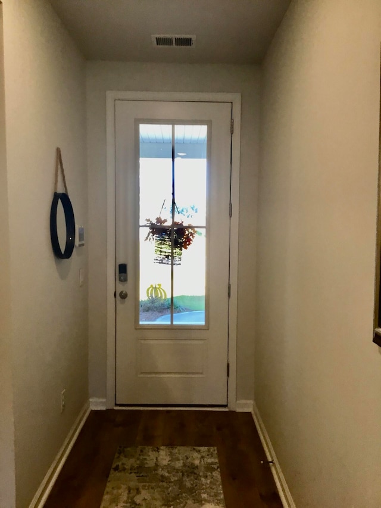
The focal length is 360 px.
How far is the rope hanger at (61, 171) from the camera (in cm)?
195.9
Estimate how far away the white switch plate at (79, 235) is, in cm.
235.0
